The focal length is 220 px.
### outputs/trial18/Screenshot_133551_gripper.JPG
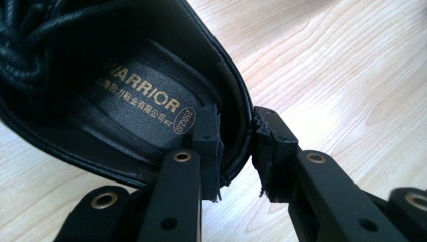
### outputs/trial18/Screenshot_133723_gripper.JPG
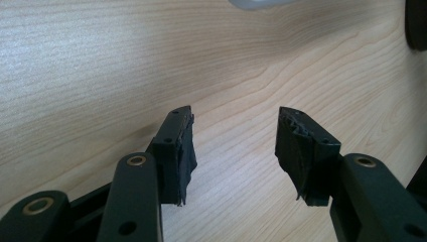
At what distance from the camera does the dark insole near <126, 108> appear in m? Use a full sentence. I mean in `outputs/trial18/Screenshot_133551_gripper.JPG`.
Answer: The estimated depth of the dark insole near <126, 108> from the camera is 0.159 meters.
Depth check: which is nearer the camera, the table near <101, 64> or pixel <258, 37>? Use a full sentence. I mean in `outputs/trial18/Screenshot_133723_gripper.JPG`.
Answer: Between pixel <258, 37> and the table near <101, 64>, the nearer to the camera turns out to be the table near <101, 64>.
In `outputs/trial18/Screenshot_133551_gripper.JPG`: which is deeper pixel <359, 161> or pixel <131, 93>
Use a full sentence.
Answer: Of the pair pixel <359, 161> and pixel <131, 93>, the one farther out is pixel <359, 161>.
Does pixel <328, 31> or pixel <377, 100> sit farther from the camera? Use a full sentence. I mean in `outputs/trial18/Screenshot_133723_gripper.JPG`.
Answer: Between pixel <328, 31> and pixel <377, 100>, the greater distance from the camera belongs to pixel <377, 100>.
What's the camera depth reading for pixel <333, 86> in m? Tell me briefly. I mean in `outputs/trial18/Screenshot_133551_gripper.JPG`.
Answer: The z-distance from the camera to pixel <333, 86> is 0.227 meters.
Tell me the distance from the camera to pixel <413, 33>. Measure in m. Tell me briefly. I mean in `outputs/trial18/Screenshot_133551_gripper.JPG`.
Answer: From the lens, pixel <413, 33> is about 0.261 meters away.
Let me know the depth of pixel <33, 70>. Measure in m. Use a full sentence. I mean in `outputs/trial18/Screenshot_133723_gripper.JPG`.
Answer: From the look of it, pixel <33, 70> is 0.088 meters from the camera.
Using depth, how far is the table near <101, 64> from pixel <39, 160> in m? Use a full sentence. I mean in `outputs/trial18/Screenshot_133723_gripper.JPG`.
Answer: In the real scene, the table near <101, 64> and pixel <39, 160> are separated by 0.048 meters, point to point.
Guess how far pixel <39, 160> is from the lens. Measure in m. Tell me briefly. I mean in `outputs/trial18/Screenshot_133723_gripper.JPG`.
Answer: In camera coordinates, pixel <39, 160> has a depth of 0.090 meters.
